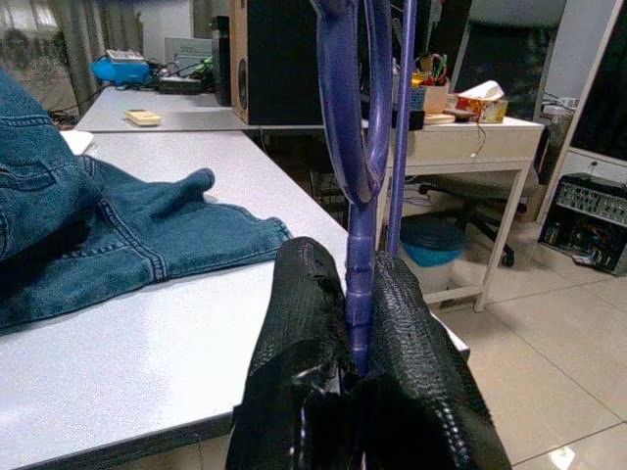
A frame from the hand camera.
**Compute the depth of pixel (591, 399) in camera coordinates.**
~105.3 cm.

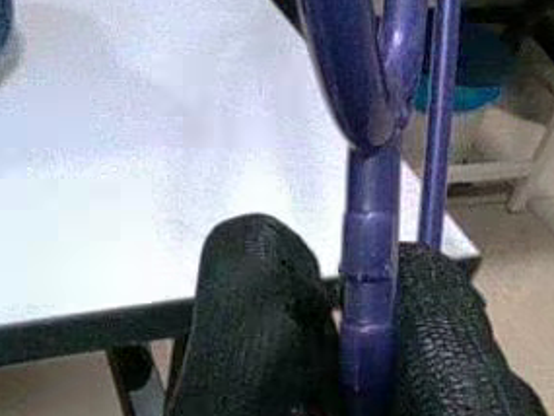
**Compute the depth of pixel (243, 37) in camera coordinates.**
~37.5 cm.

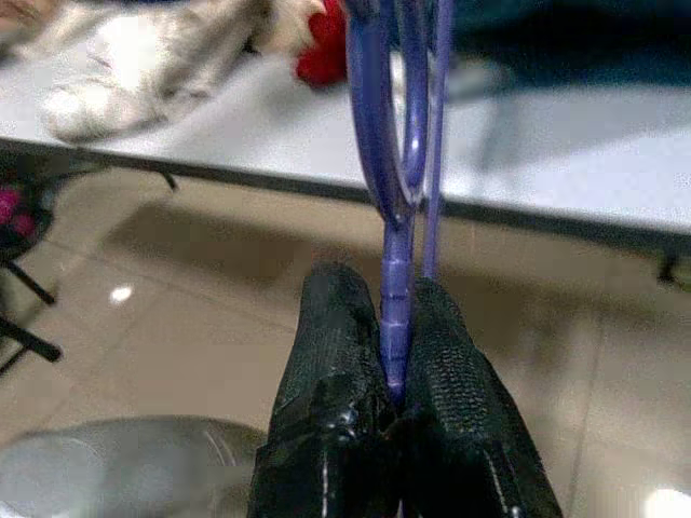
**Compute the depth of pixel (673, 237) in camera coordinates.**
~18.5 cm.

